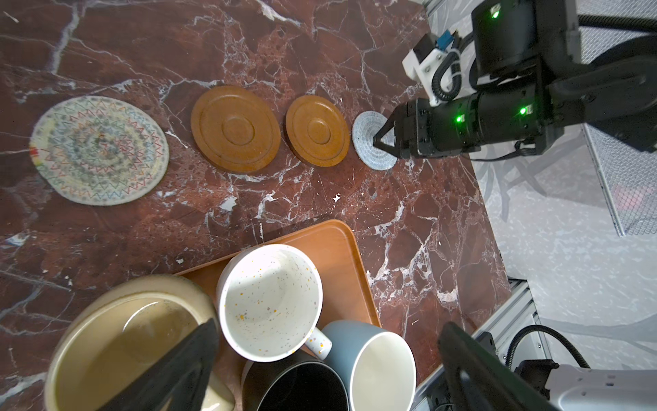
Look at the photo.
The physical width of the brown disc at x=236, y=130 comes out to 0.106 metres.
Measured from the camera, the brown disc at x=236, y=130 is 0.300 metres away.
